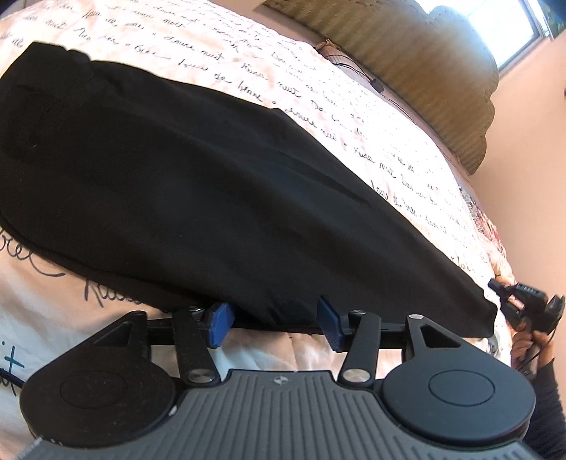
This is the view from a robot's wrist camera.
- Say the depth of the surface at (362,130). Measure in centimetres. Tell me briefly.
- The surface at (362,130) lies at roughly 42.7cm from the camera.
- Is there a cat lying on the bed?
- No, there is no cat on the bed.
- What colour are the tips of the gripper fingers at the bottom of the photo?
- The tips of the gripper fingers are blue.
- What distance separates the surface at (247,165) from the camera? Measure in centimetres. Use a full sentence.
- In this image, the depth of the surface at (247,165) is roughly 20.3cm.
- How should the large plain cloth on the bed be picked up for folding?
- Grip it by an edge and lift gently.
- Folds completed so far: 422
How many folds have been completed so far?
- So far, 422 folds have been completed.
